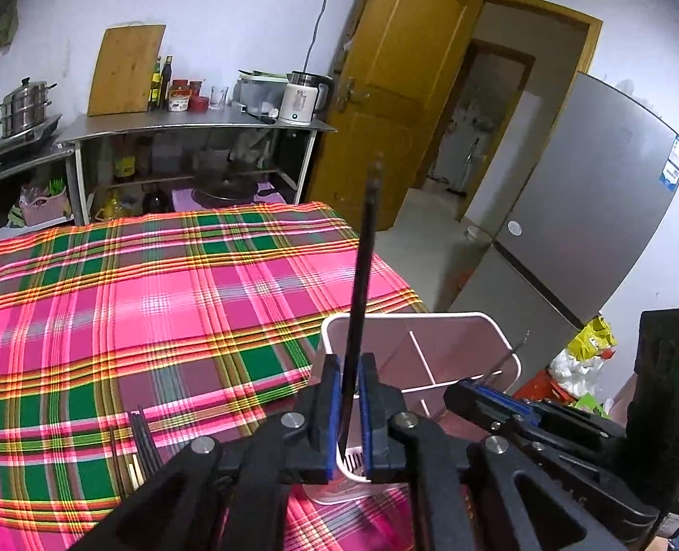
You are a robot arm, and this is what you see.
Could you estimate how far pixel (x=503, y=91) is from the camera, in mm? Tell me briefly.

The depth of pixel (x=503, y=91) is 2406 millimetres.

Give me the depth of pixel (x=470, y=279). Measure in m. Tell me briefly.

Looking through the camera, pixel (x=470, y=279) is about 1.111 metres away.

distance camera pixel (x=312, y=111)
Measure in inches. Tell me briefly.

In this image, the depth of pixel (x=312, y=111) is roughly 44.4 inches.

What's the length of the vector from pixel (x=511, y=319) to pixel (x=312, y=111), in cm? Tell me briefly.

The actual distance between pixel (x=511, y=319) and pixel (x=312, y=111) is close to 117.8 centimetres.

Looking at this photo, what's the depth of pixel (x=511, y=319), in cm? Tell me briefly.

From where the picture was taken, pixel (x=511, y=319) is about 96.9 centimetres away.

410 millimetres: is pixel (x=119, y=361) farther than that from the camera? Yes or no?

No

